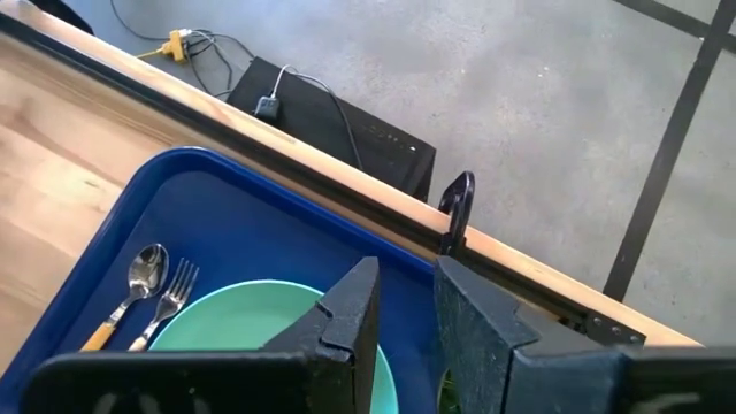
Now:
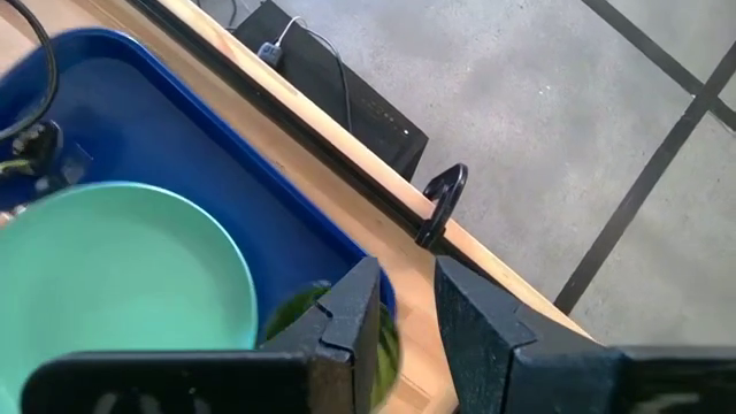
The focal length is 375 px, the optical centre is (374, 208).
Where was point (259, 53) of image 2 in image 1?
[257, 109]
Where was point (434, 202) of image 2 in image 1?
[449, 215]
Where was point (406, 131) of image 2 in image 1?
[412, 147]
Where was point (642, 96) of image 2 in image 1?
[646, 52]
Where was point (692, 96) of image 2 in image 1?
[701, 38]
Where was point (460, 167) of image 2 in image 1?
[466, 174]
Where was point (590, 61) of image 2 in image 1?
[583, 32]
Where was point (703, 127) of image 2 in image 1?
[721, 67]
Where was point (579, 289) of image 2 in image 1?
[630, 263]
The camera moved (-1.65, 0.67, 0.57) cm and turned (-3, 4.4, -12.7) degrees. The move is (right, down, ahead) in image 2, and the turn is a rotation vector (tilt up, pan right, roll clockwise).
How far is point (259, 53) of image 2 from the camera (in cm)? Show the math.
Match in image 1: (257, 109)
Lens distortion: small
Corrected for the turn = (257, 109) rotated by (3, -4.4, 12.7) degrees = (251, 57)
Disparity in x = 251 - 259 = -8 px, too small to triangulate
Estimated depth ≈ 75.0 cm
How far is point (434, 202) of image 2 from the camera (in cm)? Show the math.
Match in image 1: (449, 215)
Lens distortion: small
Corrected for the turn = (449, 215) rotated by (3, -4.4, 12.7) degrees = (418, 209)
Disparity in x = 418 - 434 = -16 px
Pixels from centre = 418 - 374 = 44 px
Depth = (focal length · move right - pixels from centre · move ahead) / disparity = (375 · (-1.65) - 44 · 0.57) / (-16) = (-618.75 - 25.08) / (-16) = -643.83 / (-16) = 40.2 cm
